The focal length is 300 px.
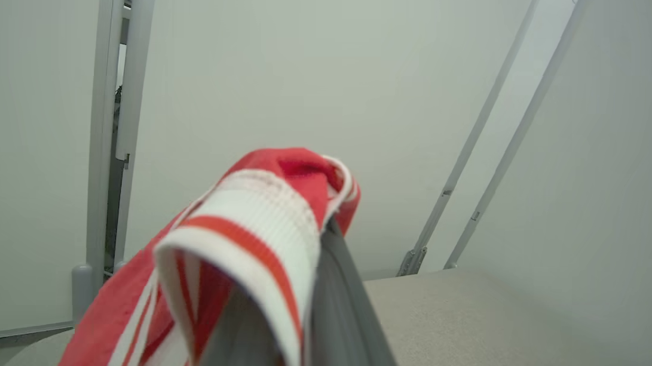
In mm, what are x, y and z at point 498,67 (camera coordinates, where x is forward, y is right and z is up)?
(977, 564, 381)

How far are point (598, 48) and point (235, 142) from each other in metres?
1.001

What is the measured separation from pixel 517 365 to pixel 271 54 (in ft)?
2.461

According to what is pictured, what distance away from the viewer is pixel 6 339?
590 mm

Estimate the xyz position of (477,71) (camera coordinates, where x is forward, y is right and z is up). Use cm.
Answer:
(93.4, 47.3, 34.9)

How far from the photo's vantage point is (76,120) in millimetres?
452

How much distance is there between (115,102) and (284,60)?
1.076 feet

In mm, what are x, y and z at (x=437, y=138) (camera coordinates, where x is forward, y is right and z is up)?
(984, 361, 148)

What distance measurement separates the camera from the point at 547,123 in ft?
3.038

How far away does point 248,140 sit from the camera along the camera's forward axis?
633 millimetres

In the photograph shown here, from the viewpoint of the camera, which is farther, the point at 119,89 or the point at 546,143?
the point at 546,143

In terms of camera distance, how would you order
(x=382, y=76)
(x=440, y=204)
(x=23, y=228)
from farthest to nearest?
(x=440, y=204)
(x=382, y=76)
(x=23, y=228)

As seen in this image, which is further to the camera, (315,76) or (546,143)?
(546,143)

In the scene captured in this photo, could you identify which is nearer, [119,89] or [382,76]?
[119,89]

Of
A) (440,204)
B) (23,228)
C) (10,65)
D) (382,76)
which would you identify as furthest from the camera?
(440,204)

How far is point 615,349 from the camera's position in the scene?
71.2 centimetres

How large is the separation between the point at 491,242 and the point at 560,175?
1.029 feet

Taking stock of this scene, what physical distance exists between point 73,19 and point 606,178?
1199 mm

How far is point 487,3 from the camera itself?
0.817 metres

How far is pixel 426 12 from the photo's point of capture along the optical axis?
0.721m

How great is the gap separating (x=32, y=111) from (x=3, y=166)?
109 millimetres

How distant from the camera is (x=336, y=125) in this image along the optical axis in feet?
2.436

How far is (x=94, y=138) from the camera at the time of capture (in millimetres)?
479
